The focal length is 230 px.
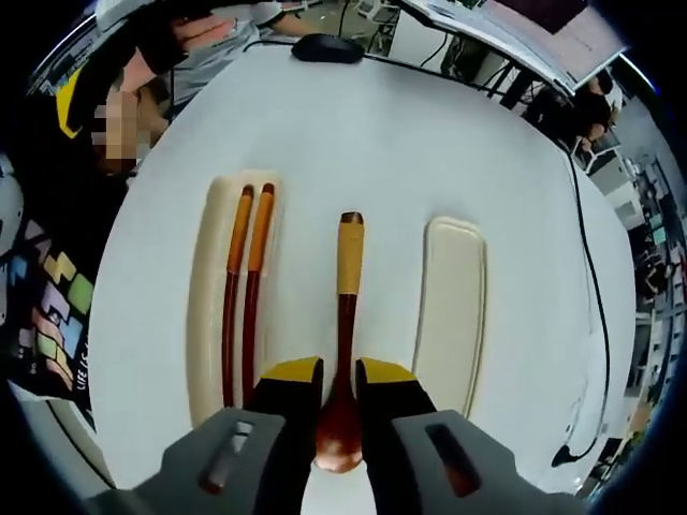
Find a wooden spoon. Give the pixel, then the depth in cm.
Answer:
(348,289), 13.2 cm

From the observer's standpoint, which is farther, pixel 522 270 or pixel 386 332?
pixel 522 270

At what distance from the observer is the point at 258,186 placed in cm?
15.1

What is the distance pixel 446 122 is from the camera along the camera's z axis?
20.0 centimetres

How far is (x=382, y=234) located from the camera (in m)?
0.153

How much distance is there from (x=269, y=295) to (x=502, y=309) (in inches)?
6.91

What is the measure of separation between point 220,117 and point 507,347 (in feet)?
1.119

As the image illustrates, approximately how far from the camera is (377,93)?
203 mm

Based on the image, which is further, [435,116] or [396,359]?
[435,116]

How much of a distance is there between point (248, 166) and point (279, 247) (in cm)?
7.6

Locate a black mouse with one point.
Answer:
(327, 48)

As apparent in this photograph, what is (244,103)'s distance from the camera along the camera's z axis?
0.186 metres

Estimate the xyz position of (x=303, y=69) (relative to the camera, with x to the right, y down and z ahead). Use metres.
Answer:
(-0.047, -0.236, 0.212)

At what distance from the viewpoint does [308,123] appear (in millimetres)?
179

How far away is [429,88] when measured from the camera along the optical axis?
0.725 feet

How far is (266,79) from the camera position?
0.662ft

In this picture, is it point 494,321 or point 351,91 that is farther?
point 351,91

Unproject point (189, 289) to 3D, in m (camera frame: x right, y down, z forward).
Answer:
(-0.096, 0.021, 0.121)

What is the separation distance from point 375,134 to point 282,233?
4.78 inches
